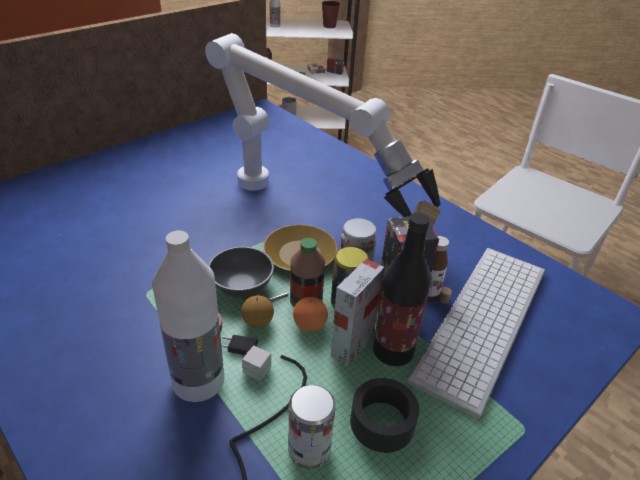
Please report the distance between the lens and the keyboard at <478, 333>.

101.6 centimetres

Please report the distance between the lens and the bottle at <189, 320>.

77.3 centimetres

Please report the distance between the lens and the can at <310, 426>.

73.8 centimetres

